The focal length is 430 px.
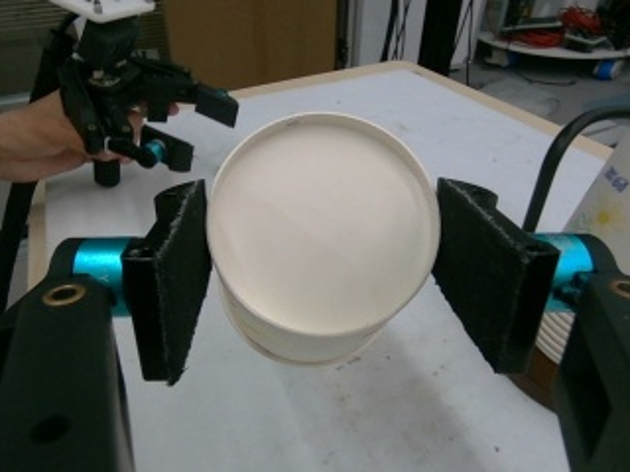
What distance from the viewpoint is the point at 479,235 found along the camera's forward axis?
0.089m

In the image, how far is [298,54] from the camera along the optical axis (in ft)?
6.426

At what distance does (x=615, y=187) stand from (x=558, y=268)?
0.446 ft

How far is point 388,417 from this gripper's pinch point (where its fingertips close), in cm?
14.6

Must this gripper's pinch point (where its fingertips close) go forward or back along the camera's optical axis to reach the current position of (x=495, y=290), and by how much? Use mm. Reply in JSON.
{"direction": "back", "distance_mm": 29}

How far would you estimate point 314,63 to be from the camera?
2.026 m

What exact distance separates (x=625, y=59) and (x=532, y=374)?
10.422 ft

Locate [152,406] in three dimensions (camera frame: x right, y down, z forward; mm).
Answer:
(-88, 92, 226)

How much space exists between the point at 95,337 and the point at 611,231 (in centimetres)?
20.7

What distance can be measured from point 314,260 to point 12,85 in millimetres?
2634

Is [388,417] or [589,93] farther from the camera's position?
[589,93]

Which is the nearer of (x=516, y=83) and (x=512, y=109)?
(x=512, y=109)

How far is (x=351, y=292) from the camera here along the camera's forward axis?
9.6 cm

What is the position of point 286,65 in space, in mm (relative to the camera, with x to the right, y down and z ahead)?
(-134, -787, 1968)

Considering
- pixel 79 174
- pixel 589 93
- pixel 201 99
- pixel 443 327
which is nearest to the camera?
pixel 443 327

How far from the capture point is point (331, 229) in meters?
0.099

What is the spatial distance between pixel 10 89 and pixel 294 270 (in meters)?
2.645

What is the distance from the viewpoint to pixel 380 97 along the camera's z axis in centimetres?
56.8

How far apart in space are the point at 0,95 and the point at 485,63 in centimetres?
284.1

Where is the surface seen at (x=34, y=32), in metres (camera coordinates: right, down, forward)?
(-1.368, -0.995, 1.984)

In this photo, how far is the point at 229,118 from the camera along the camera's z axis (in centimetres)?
37.3

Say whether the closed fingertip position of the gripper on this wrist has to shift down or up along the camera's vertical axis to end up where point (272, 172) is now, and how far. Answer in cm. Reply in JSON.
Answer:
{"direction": "up", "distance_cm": 2.1}

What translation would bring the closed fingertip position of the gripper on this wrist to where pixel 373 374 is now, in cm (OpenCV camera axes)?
(3.1, 7.2, 13.0)

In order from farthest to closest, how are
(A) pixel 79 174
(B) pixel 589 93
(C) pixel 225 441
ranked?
(B) pixel 589 93, (A) pixel 79 174, (C) pixel 225 441

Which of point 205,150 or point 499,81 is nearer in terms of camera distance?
point 205,150

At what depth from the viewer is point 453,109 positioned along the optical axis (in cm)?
53.3

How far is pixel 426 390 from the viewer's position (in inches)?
9.30
